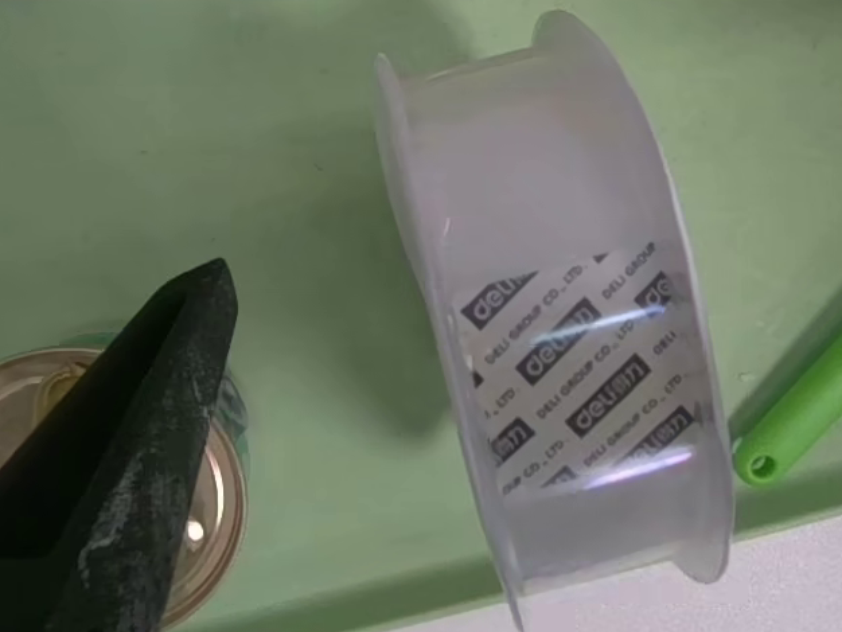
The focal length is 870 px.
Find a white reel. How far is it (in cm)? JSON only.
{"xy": [557, 301], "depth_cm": 11.7}
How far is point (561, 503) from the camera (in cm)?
12.3
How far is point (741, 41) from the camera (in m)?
0.209
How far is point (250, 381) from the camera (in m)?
0.212
